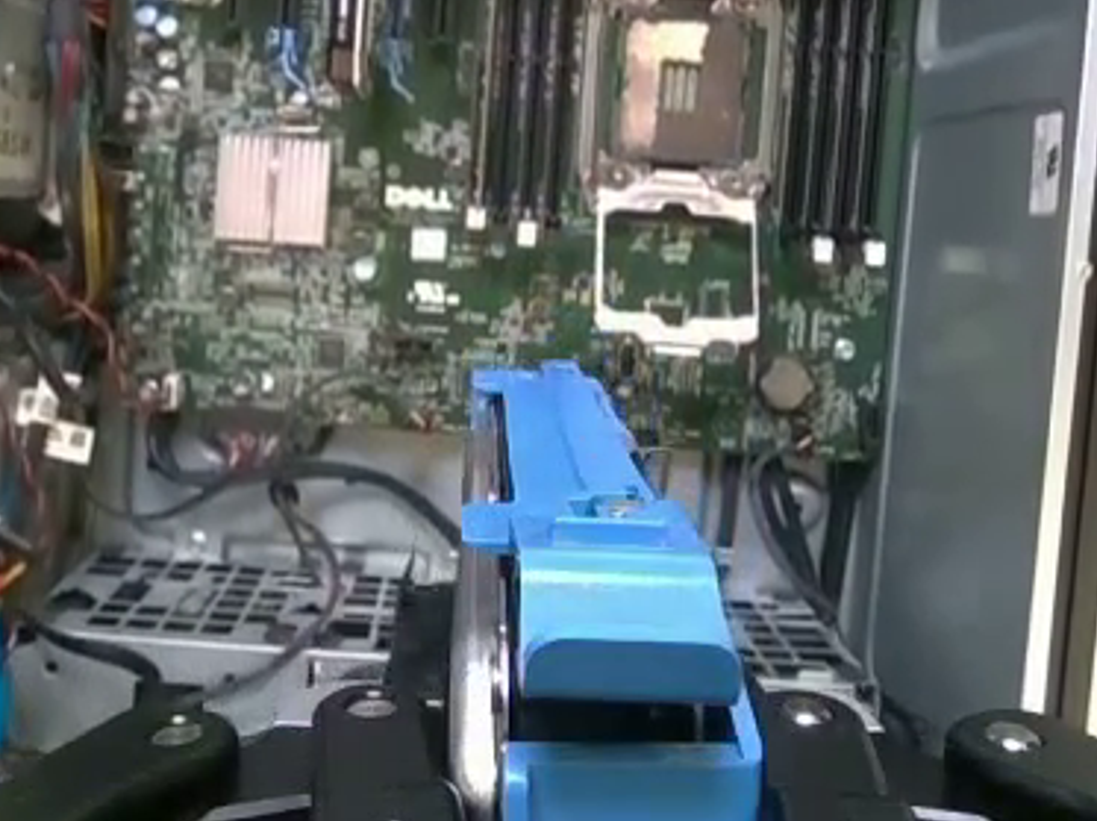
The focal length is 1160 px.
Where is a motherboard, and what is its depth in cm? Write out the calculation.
Pixel: (510, 1)
Endpoints: (115, 18), (905, 69)
Apparent span = sqrt((905 - 115)^2 + (69 - 18)^2) = 792 px
True span ≈ 31.2 cm
Distance from the camera = focal length * true span / apparent span = 1160 * 31.2 / 792 = 45.7 cm
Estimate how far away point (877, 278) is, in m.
0.461
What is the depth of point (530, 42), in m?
0.453
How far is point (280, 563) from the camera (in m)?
0.475
